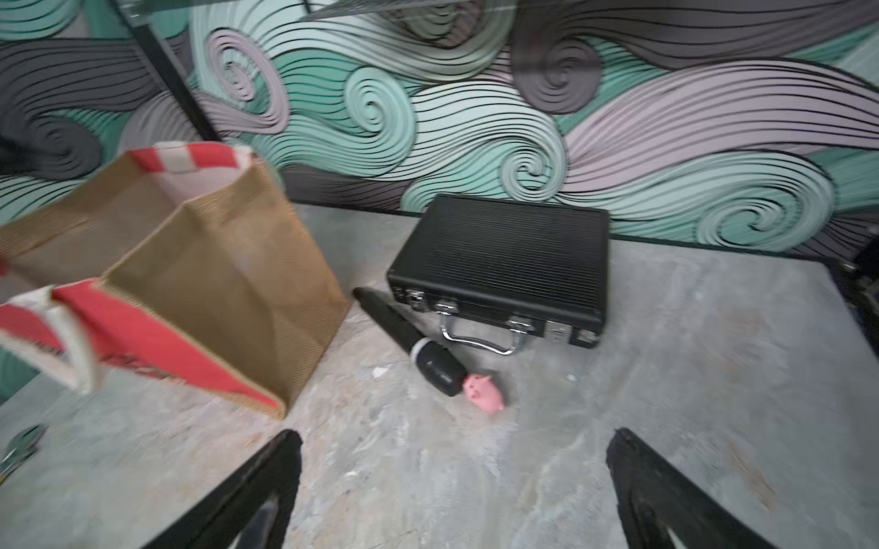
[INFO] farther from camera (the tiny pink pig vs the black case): The black case
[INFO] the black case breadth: 0.288 metres
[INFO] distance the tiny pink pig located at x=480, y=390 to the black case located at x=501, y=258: 0.175 metres
